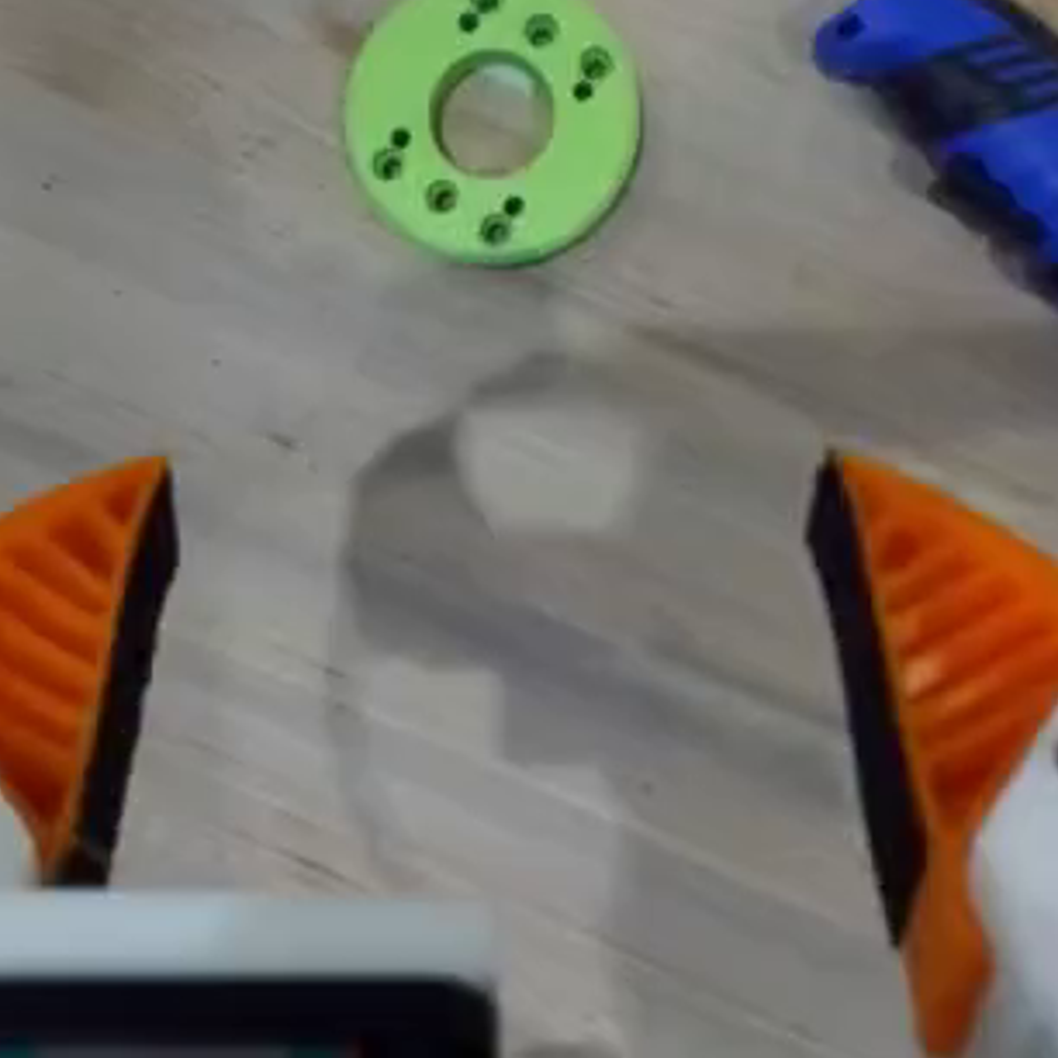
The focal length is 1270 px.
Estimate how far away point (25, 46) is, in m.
0.407
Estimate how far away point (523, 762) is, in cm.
40.7
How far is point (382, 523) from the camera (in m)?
0.407
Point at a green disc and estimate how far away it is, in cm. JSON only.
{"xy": [475, 22], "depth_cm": 38.2}
